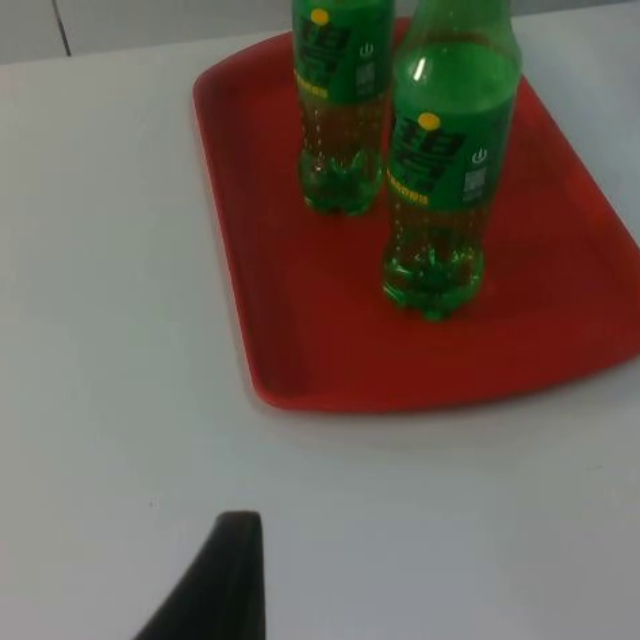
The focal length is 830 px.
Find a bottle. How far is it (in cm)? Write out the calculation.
Location: (458, 66)
Edge pixels: (389, 155), (502, 162)
Span in the image = sqrt((502 - 389)**2 + (162 - 155)**2) = 113 px
True span ~ 5.7 cm
Depth = focal length * true span / span in the image = 830 * 5.7 / 113 = 41.9 cm
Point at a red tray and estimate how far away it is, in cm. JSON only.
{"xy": [571, 303], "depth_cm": 51.5}
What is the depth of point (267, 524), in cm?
43.2
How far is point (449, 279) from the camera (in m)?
0.493
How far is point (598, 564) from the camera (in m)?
0.410
